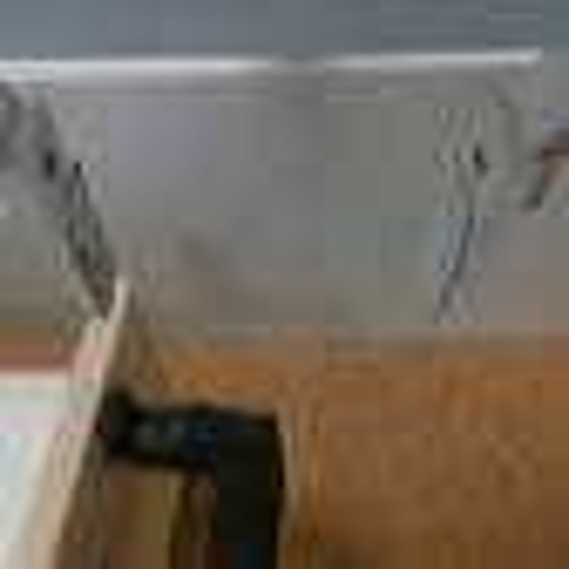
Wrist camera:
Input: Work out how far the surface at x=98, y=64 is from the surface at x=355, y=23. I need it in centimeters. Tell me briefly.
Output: Just about 13.3 centimetres.
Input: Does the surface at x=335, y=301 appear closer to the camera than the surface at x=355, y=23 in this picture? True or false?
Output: false
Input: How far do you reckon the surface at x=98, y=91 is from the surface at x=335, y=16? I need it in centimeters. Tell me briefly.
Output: Approximately 12.9 centimetres.
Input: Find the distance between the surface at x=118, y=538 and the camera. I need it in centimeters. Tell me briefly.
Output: 34.8 centimetres, roughly.
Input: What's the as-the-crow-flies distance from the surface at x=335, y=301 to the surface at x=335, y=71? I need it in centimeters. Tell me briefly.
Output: 19.2 centimetres or so.
